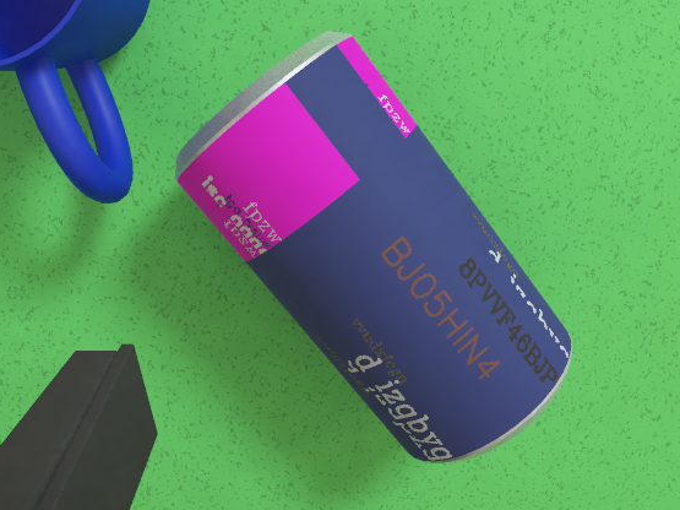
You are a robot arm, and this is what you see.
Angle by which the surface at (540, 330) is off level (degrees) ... 51°
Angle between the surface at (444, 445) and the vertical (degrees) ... 58°
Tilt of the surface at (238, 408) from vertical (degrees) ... 90°
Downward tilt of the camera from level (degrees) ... 78°
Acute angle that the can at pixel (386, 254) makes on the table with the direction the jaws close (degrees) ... 53°
